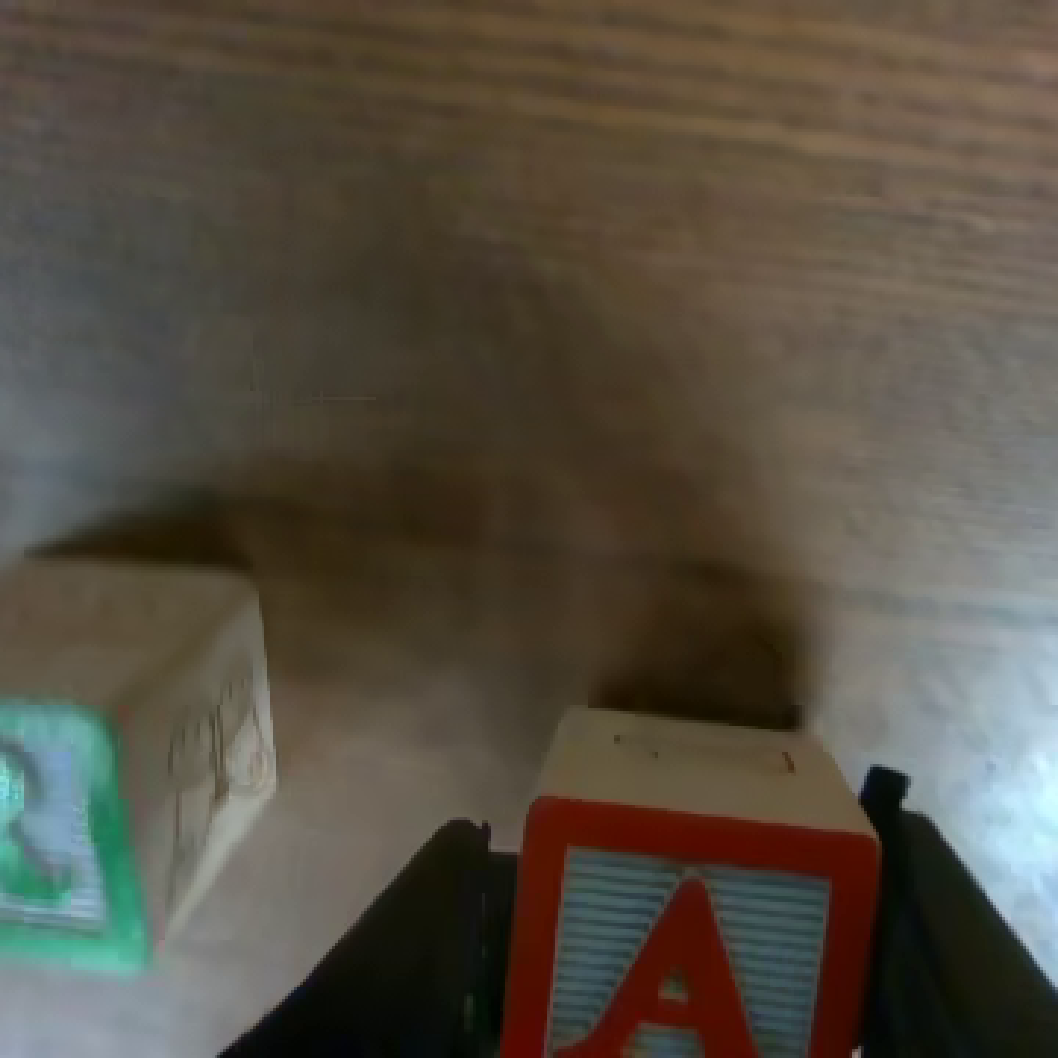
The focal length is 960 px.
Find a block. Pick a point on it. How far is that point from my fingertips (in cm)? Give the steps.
Where the fingertips would meet: pixel (624, 876), depth ≈ 9.5 cm
Block: pixel (697, 868), depth ≈ 7.8 cm
Ahead = object depth − fingertip depth = 7.8 − 9.5 = -1.7 cm
Right of the fingertips ≈ 0.6 cm
Down from the fingertips ≈ -0.7 cm
Straight-line distance = √(ahead² + right² + down²) = √((-1.7)² + 0.6² + (-0.7)²) = 1.9 cm
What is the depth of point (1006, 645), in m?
0.108
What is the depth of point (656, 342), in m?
0.098
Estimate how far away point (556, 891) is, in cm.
7.8
